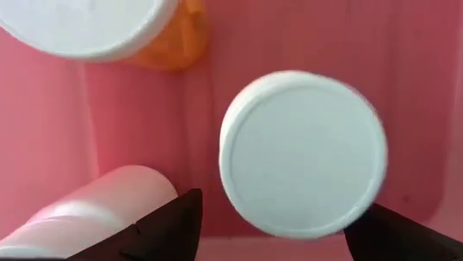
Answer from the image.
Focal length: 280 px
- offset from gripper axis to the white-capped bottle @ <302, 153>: 1 mm to the right, 36 mm up
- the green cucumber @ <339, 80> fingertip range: not found
